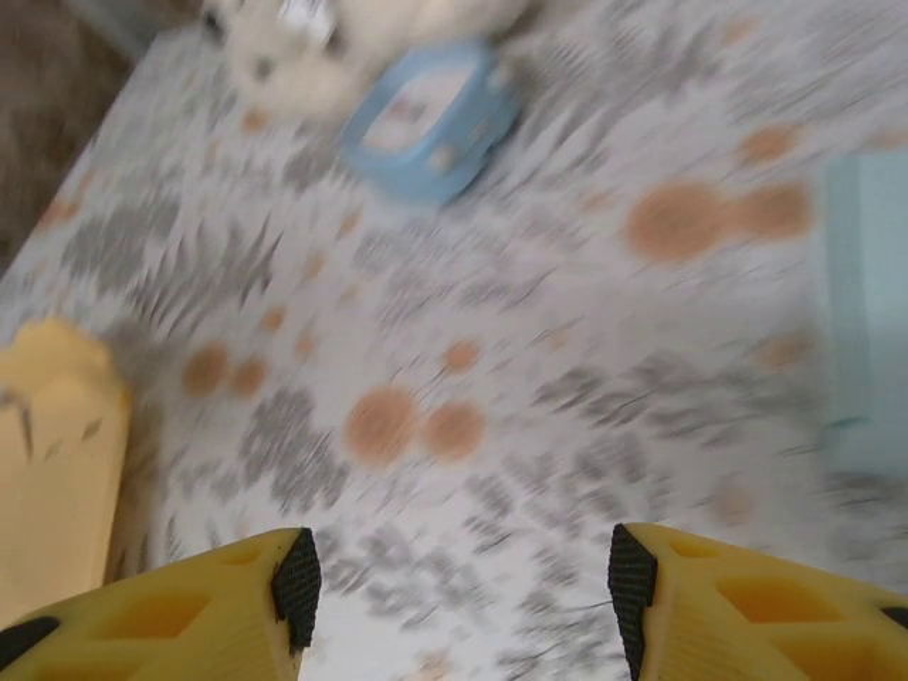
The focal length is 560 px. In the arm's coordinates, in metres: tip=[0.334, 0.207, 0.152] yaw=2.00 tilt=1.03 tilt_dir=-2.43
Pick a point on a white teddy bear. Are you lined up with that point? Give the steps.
White teddy bear: pixel (288, 70)
Going straight down, the gripper lands at: (622, 605)
Error right in the picture: about -0.154 m
Error up in the picture: about 0.326 m
Picture right, in the arm's axes = (cos(yaw), sin(yaw)) = (cos(2.00), sin(2.00)) = (-0.416, 0.909)
Picture up, in the arm's axes = (-sin(yaw), cos(yaw)) = (-0.909, -0.416)
Move = error right * picture right + error up * picture up = -0.154 * (-0.416, 0.909) + 0.326 * (-0.909, -0.416) = (-0.232, -0.276) m
New position = tip + move = (0.334, 0.207) + (-0.232, -0.276) = (0.102, -0.069) m
Length of the move = sqrt((-0.232)^2 + (-0.276)^2) = 0.361 m
Lined up (within 0.02 m)? 0.361 >= 0.02, so no
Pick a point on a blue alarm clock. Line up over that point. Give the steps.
Blue alarm clock: pixel (423, 134)
Going straight down, the gripper lands at: (622, 605)
Error right in the picture: about -0.062 m
Error up in the picture: about 0.237 m
Picture right, in the arm's axes = (cos(yaw), sin(yaw)) = (cos(2.00), sin(2.00)) = (-0.416, 0.909)
Picture up, in the arm's axes = (-sin(yaw), cos(yaw)) = (-0.909, -0.416)
Move = error right * picture right + error up * picture up = -0.062 * (-0.416, 0.909) + 0.237 * (-0.909, -0.416) = (-0.190, -0.155) m
New position = tip + move = (0.334, 0.207) + (-0.190, -0.155) = (0.144, 0.052) m
Length of the move = sqrt((-0.190)^2 + (-0.155)^2) = 0.245 m
Lined up before the move (within 0.02 m)? 0.245 >= 0.02, so no
